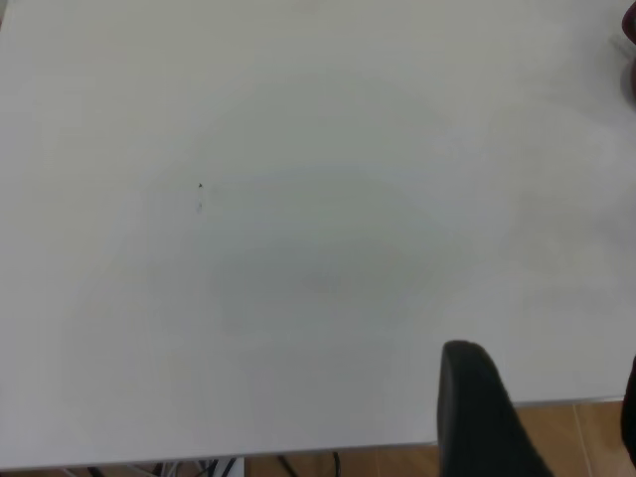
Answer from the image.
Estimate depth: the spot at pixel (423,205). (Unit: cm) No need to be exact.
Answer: The depth is 53 cm.
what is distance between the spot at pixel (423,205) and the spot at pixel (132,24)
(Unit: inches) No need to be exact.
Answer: roughly 14 in
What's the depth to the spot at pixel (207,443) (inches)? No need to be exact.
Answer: The spot at pixel (207,443) sits about 18 in away.
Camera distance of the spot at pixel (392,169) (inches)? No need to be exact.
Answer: Depth: 22 in.
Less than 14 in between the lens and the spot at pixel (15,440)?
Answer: no
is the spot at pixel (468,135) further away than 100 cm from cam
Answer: no
